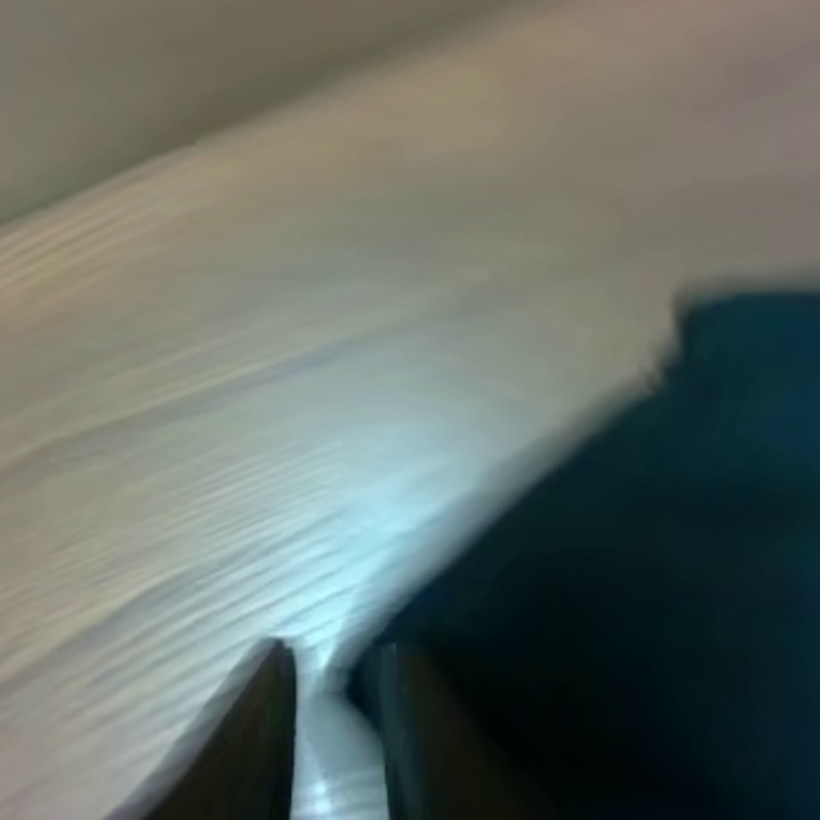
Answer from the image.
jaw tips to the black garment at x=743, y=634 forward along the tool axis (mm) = 193
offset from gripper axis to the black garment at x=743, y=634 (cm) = right 18.7; down 16.4
